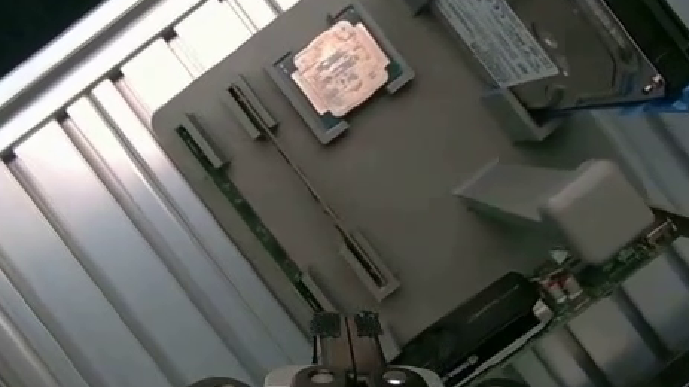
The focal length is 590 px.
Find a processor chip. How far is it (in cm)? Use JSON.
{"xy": [341, 67], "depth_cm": 32.5}
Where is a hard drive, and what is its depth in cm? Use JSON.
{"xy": [558, 15], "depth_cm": 21.3}
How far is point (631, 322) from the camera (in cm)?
34.4
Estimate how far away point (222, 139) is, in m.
0.34
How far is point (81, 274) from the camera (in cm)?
34.5
